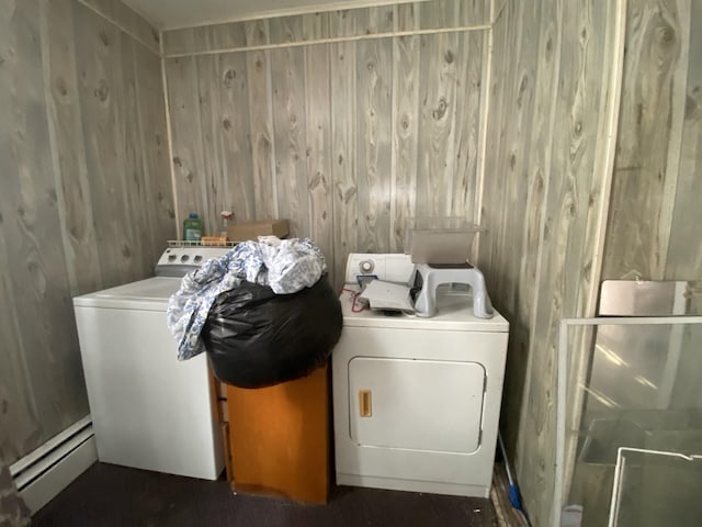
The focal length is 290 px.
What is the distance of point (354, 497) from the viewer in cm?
127

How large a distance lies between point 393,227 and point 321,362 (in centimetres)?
106

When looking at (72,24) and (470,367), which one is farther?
(72,24)

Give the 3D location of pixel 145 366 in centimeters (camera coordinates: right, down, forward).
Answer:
(-90, 45, 128)

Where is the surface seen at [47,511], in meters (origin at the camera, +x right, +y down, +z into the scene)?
(-1.24, 1.02, 1.21)

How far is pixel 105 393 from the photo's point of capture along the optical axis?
1.36 m

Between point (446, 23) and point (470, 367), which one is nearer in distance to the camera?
point (470, 367)

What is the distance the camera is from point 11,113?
3.76 ft

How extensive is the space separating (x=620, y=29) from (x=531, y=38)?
22.3 inches

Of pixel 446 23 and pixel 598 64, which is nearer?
pixel 598 64

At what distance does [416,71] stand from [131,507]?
2520 millimetres

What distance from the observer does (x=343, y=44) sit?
171cm

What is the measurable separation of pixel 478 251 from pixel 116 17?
241 cm

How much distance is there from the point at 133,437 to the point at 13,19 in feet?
5.93

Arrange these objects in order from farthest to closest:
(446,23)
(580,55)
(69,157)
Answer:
(446,23)
(69,157)
(580,55)

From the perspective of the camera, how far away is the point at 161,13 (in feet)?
5.66

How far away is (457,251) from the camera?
132 centimetres

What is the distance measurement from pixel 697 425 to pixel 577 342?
40 cm

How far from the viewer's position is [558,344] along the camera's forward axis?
35.6 inches

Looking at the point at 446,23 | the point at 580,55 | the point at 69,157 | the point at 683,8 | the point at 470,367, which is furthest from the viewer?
the point at 446,23

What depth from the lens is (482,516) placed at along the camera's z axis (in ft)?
3.92

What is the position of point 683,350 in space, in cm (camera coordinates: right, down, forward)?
(93, 24, 82)

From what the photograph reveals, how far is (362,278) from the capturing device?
1552mm
